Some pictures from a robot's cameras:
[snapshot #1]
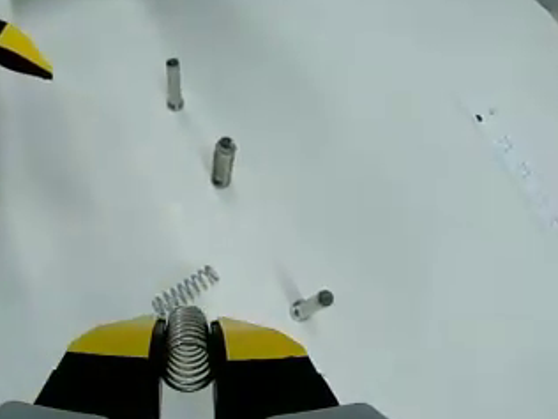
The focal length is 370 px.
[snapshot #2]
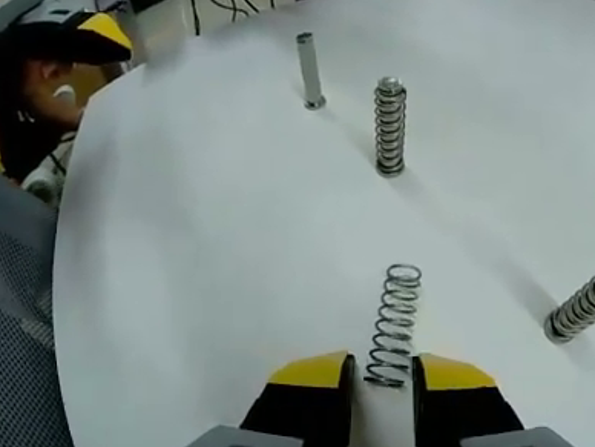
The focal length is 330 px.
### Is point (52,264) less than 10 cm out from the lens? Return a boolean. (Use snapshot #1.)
false

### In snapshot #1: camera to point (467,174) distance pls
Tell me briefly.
37.9 cm or so.

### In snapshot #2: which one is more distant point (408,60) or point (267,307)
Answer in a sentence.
Point (408,60), it's more distant.

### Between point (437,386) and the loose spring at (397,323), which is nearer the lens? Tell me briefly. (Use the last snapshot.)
Point (437,386), I think.

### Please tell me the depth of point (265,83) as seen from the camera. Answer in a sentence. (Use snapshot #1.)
Point (265,83) sits about 37.1 cm away.

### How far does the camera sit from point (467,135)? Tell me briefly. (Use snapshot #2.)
Depth: 18.8 cm.

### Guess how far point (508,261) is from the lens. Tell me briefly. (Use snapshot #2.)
13.1 cm from the camera.

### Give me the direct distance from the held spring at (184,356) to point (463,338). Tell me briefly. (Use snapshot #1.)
29.6 cm

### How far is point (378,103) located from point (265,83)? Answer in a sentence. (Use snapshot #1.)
They're about 12.7 cm apart.

